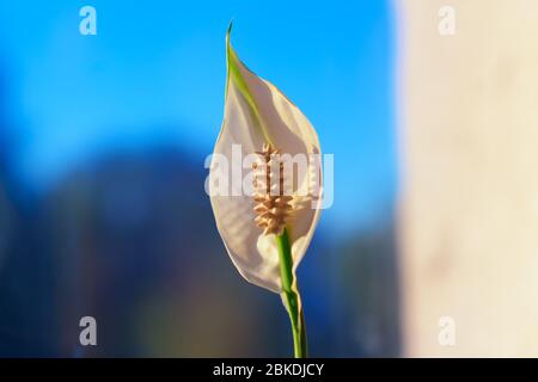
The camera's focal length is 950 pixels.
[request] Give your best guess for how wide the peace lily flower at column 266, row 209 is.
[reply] Just about 0.047 m.
